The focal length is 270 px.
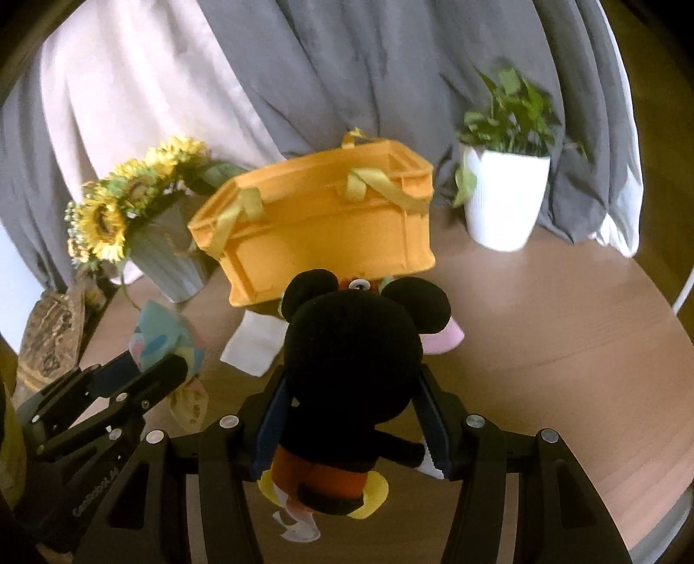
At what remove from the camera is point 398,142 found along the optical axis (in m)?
0.362

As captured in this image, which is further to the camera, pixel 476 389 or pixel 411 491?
pixel 476 389

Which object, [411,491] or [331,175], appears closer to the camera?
[411,491]

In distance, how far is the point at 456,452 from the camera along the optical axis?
62 mm

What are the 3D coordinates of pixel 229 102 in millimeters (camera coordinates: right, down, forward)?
(-216, -347, 341)

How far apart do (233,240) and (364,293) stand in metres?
0.242

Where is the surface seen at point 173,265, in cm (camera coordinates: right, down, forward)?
(-28.4, -5.3, 35.7)

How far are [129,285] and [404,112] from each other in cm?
72.9

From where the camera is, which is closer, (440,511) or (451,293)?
(440,511)

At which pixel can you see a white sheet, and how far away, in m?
(253, 345), 0.302 m

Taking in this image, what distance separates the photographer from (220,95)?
32.3 centimetres

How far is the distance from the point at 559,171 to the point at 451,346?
39.1 cm

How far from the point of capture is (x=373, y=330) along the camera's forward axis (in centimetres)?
9.7

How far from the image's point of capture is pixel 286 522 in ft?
0.517

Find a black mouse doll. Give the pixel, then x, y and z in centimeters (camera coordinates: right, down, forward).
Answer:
(351, 355), at (0.0, 2.1, 9.7)

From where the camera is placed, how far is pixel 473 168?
0.285m

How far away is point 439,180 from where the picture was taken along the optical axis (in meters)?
0.439

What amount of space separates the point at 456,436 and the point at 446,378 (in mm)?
182

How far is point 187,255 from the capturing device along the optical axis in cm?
36.1
